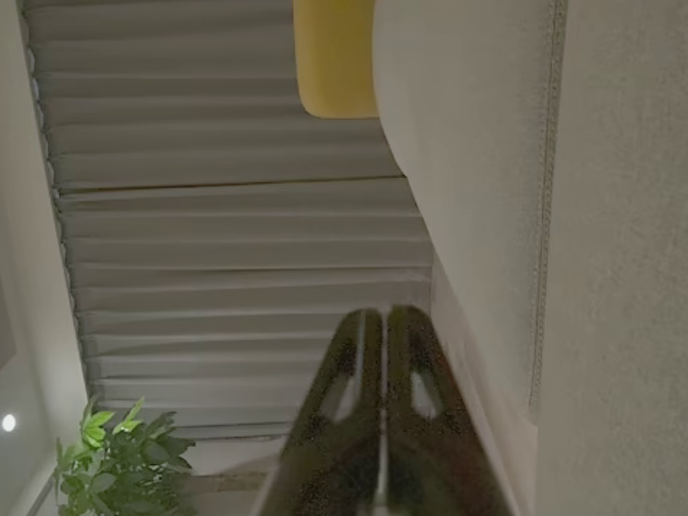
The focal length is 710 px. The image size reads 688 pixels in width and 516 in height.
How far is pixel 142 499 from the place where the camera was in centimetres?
328.3

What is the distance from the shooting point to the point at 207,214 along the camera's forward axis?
148.18 inches

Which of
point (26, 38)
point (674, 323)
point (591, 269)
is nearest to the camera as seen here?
point (674, 323)

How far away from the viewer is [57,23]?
3.433 m

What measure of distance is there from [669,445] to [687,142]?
103mm

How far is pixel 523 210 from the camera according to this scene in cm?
60.4

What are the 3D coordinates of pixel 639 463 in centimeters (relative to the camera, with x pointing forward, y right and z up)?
(26.4, 11.2, -7.8)

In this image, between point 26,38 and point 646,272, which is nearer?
point 646,272

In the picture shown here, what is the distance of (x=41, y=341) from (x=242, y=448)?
1.221 meters

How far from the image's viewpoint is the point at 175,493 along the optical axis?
3.502 m

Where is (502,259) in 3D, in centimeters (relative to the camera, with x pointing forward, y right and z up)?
(65.2, 14.6, -0.2)

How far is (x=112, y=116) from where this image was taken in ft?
11.765

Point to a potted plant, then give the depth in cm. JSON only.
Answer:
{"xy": [125, 483], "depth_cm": 320.6}

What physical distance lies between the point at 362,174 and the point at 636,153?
346.4 centimetres

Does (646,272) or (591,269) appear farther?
(591,269)

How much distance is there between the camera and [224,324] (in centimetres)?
396.3

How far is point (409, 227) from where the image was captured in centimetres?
379.0

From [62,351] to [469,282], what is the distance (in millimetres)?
3415
